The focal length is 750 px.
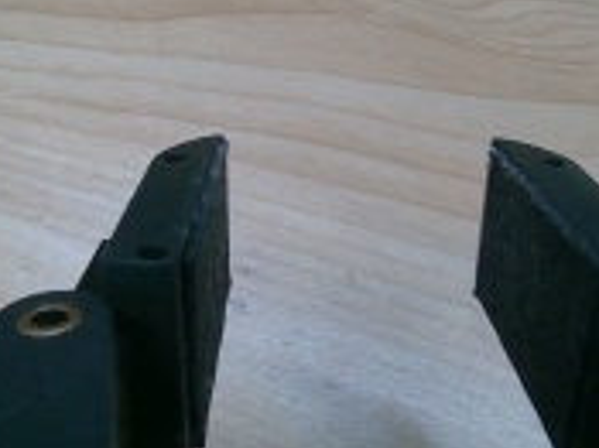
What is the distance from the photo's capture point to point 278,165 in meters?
0.157

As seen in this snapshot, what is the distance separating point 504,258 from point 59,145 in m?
0.103

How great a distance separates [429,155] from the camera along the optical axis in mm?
159

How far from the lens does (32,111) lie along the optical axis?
16.4 cm

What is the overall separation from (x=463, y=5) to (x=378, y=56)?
0.101 feet

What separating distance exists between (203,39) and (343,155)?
1.93 inches

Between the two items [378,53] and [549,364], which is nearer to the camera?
[549,364]

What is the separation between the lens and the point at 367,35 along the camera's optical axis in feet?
0.595

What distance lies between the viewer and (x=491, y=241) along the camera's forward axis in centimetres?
9.8

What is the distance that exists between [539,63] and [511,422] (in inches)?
3.57

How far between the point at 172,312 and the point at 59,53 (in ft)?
0.403

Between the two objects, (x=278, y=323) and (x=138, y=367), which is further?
(x=278, y=323)

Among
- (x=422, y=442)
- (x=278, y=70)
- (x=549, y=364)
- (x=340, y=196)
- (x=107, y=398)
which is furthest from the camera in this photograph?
(x=278, y=70)

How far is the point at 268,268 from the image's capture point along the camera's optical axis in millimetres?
143

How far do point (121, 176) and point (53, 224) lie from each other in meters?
0.017

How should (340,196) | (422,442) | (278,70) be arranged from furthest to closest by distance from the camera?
(278,70) → (340,196) → (422,442)

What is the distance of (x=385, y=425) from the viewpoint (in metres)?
0.126

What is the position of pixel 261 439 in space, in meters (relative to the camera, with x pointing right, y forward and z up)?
(-0.006, 0.124, -0.035)

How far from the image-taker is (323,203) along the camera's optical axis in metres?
0.152

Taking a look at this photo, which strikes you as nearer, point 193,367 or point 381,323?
point 193,367

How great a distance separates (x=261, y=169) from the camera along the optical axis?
156 millimetres

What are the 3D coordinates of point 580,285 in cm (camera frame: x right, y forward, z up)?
(2.8, 7.4, -0.6)

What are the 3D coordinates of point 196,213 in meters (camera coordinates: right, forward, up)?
(-0.011, 0.082, 0.001)
